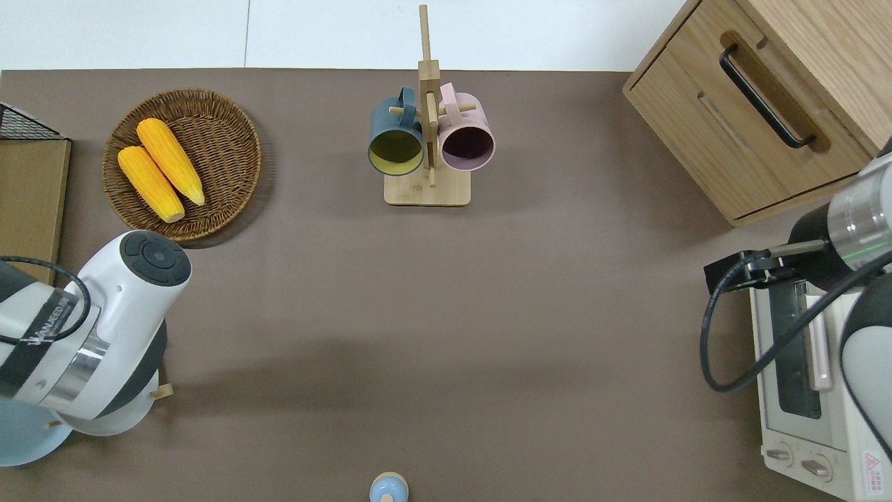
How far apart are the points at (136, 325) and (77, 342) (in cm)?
4.6
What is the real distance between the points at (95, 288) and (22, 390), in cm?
10.0
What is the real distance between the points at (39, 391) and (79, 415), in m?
0.042
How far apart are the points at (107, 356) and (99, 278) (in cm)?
7.7
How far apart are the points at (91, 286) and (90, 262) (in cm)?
2.3
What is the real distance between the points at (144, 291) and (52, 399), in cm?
11.1
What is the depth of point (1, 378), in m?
0.387
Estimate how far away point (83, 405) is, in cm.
42.0
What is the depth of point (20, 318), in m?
0.390
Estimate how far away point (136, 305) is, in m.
0.445
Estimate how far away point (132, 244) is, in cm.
45.5
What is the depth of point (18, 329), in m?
0.387
